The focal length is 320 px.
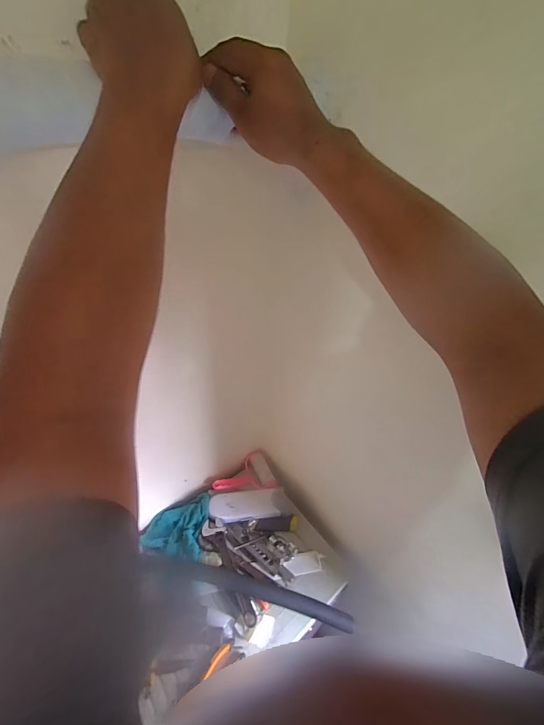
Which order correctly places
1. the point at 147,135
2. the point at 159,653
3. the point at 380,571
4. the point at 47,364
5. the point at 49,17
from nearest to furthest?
the point at 47,364 → the point at 147,135 → the point at 49,17 → the point at 159,653 → the point at 380,571

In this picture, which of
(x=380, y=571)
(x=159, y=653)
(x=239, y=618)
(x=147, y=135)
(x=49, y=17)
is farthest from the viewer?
(x=380, y=571)

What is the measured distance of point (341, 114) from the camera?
432 mm

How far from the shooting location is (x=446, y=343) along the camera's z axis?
28.8cm

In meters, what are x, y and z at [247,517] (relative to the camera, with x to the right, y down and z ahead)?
(-0.064, 0.408, 0.849)

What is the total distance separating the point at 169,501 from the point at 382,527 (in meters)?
0.550

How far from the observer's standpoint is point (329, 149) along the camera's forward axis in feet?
0.973

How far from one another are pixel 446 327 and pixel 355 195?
14.6cm

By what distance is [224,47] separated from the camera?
315mm

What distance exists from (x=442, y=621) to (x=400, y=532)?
0.172m

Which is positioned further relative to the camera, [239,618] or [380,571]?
[380,571]

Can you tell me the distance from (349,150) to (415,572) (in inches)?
32.68

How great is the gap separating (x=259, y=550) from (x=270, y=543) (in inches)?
1.21

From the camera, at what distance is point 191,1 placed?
1.126 ft

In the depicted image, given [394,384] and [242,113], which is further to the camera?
[394,384]

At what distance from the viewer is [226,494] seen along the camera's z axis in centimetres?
87.6

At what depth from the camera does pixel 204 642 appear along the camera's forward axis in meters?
0.637

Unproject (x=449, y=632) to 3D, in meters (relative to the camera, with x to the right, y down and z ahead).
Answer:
(0.359, 0.544, 0.648)

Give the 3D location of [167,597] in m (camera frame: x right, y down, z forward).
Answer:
(-0.214, 0.483, 0.659)

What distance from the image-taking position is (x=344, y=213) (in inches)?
12.43

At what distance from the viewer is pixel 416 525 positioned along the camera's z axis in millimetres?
736

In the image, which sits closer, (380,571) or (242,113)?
(242,113)

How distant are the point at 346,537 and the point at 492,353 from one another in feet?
2.531
